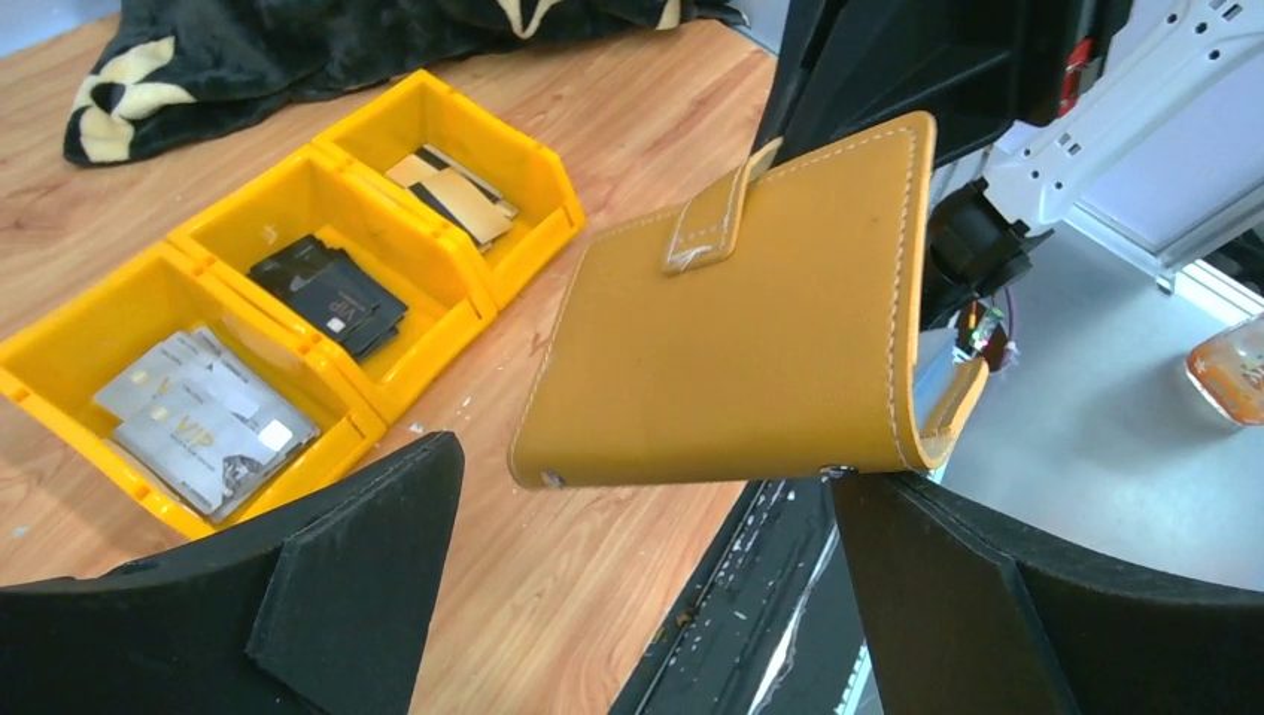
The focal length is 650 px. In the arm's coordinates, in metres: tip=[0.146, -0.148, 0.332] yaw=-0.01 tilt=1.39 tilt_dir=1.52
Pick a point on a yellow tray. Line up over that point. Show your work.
Yellow tray: pixel (160, 297)
Where the gripper would land: (640, 444)
Error right in the image ≈ -0.271 m
Error up in the image ≈ 0.180 m
Image right, in the arm's axes = (cos(yaw), sin(yaw)) = (cos(-0.01), sin(-0.01)) = (1.000, -0.010)
Image up, in the arm's axes = (-sin(yaw), cos(yaw)) = (0.010, 1.000)
Move = error right × image right + error up × image up = -0.271 × (1.000, -0.010) + 0.180 × (0.010, 1.000) = (-0.269, 0.183) m
New position = tip + move = (0.146, -0.148) + (-0.269, 0.183) = (-0.123, 0.035) m
Length of the move = √((-0.269)² + 0.183²) = 0.325 m
Lined up to begin with (within 0.02 m)? 0.325 ≥ 0.02, so no
